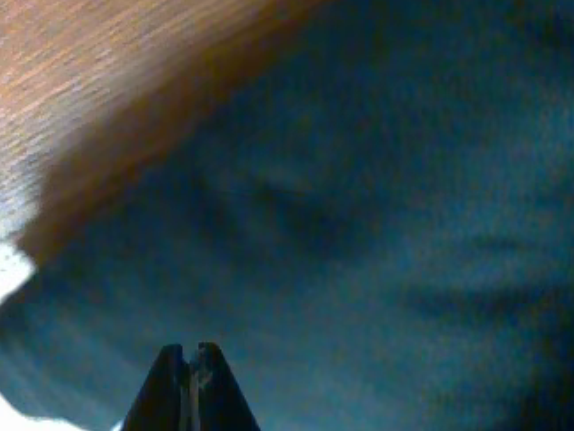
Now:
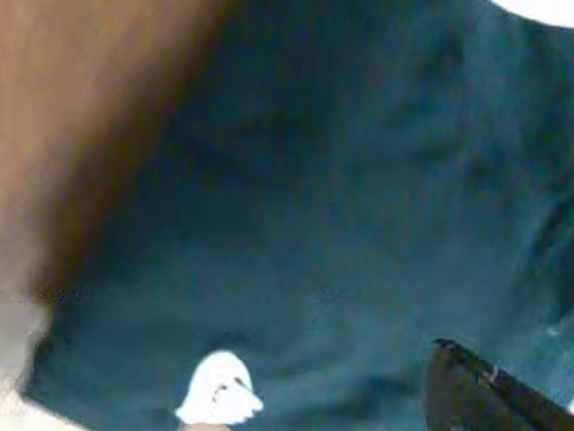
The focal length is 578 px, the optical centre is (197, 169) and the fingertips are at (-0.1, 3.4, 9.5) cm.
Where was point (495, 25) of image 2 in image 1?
out of view
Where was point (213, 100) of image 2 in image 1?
[242, 137]
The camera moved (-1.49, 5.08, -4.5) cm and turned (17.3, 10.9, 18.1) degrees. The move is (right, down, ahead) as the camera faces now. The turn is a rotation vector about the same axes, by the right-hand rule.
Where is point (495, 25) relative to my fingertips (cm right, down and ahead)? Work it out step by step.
In image 1: out of view, so can't triangulate
Depth by eye ≈ 17.5 cm
Right of the camera = (x - centre x) · depth / focal length = (495 - 197) · 17.5 / 578 = 9.0 cm
Down from the camera = (y - centre y) · depth / focal length = (25 - 169) · 17.5 / 578 = -4.4 cm
From the fingertips = (right, down, depth) - fingertips = (9.0, -4.4, 17.5) - (-0.1, 3.4, 9.5) = (9.1, -7.8, 8.0) cm
Between the fingers? no
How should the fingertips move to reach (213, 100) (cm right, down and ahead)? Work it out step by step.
In image 1: (242, 137)
Lens distortion: small
Corrected for the turn = (242, 137) rotated by (-17.3, -10.9, -18.1) degrees = (148, 317)
Shift in y = 317 - 100 = 217 px
Pixels from centre = 317 - 169 = 148 px
Depth = (focal length · move down - pixels from centre · move ahead) / shift = (578 · 5.08 - 148 · (-4.5)) / 217 = (2936.24 - (-666)) / 217 = 3602.24 / 217 = 16.6 cm
Right of the camera = (x - centre x) · depth / focal length = (213 - 197) · 16.6 / 578 = 0.5 cm
Down from the camera = (y - centre y) · depth / focal length = (100 - 169) · 16.6 / 578 = -2.0 cm
From the fingertips = (right, down, depth) - fingertips = (0.5, -2.0, 16.6) - (-0.1, 3.4, 9.5) = (0.6, -5.4, 7.1) cm
Between the fingers? no
